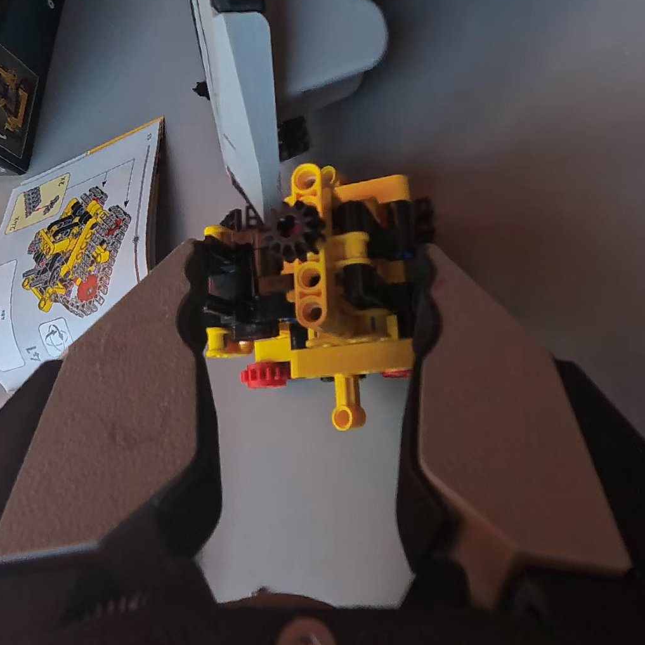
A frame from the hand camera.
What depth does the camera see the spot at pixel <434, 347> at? 0.095 meters
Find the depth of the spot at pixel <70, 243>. 0.231 meters
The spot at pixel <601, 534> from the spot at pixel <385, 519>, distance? 0.108 meters
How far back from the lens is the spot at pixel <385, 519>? 0.167 meters
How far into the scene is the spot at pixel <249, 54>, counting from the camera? 0.144 meters
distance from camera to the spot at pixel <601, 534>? 0.067 meters
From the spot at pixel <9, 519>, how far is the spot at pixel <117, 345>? 0.035 meters
